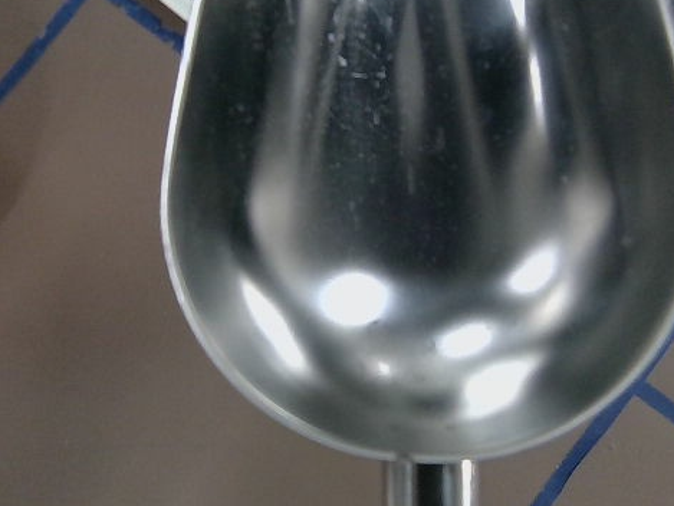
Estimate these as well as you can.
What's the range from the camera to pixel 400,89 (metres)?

0.152 m

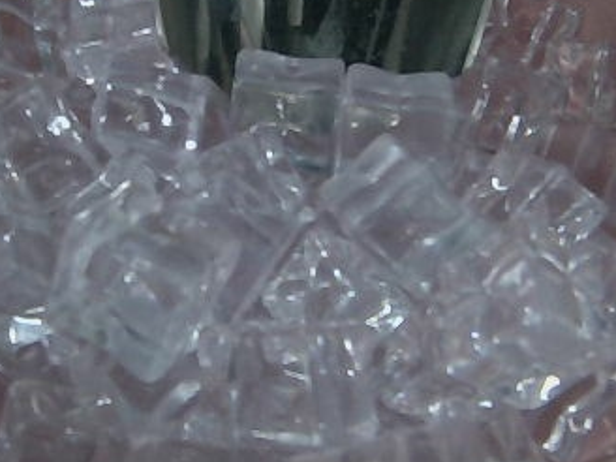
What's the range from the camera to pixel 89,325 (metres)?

0.152 m

